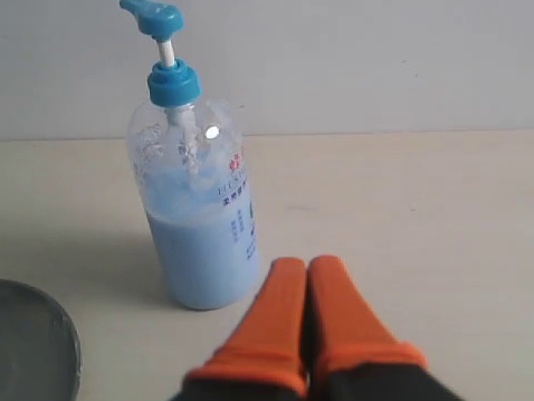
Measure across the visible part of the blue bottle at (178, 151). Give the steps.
True size ≈ 8.6 cm
Opposite edges: (129, 160), (241, 142)
Size in the image = √((241 - 129)² + (160 - 142)²) = 113 px
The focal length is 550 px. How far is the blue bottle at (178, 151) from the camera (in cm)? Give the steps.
Distance = focal length × true size / size in the image = 550 × 8.6 / 113 = 41.9 cm
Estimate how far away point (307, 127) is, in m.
0.697
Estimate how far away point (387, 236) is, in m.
0.548
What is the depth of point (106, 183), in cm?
64.6
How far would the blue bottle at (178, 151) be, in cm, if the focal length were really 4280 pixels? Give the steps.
Distance = focal length × true size / size in the image = 4280 × 8.6 / 113 = 325.7 cm
